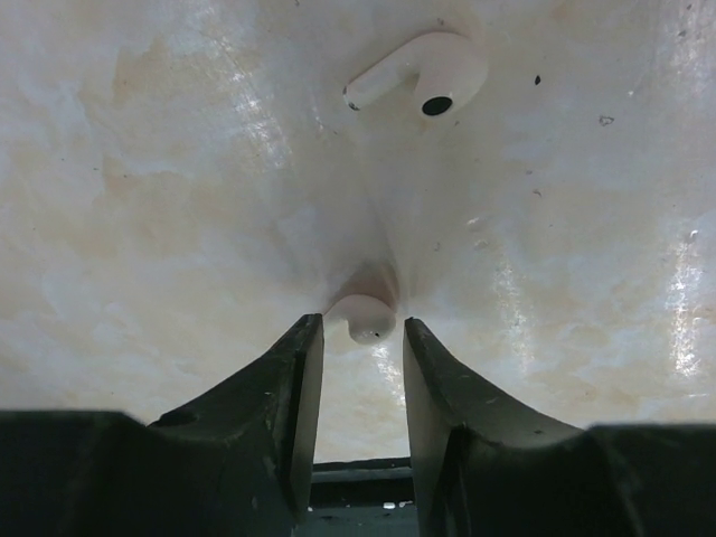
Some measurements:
Looking at this photo, what's the depth of the spot at (x=481, y=301) in centimetres? Reply in plain English.
15.0 cm from the camera.
Could you check if the spot at (x=219, y=179) is closer to the camera than 17 cm? (yes/no)
Yes
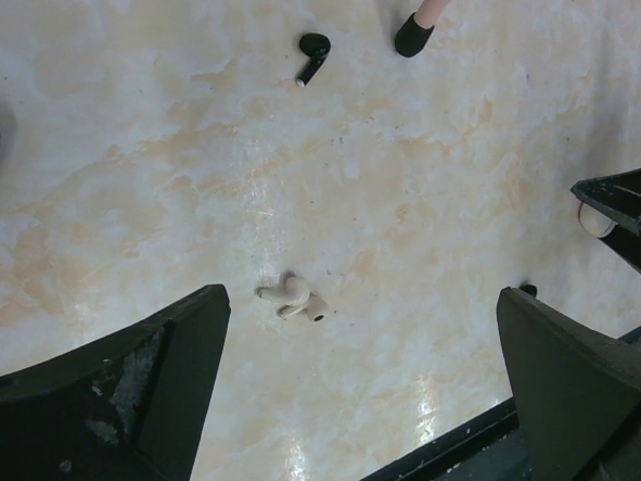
Looking at this photo, what's the depth of the spot at (x=361, y=466) in centimetres? Reply in plain English.
36.9 cm from the camera.
Could you check if the spot at (x=639, y=443) is closer to the camera than 10 cm? (yes/no)
Yes
